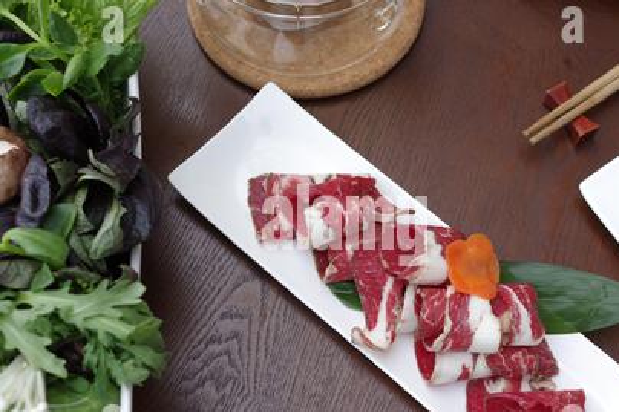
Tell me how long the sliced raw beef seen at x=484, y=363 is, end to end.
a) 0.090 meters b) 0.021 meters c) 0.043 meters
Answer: a
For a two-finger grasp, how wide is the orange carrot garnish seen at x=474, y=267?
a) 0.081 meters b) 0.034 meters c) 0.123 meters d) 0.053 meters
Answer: b
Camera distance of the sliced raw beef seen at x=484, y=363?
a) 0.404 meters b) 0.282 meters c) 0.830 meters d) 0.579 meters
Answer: c
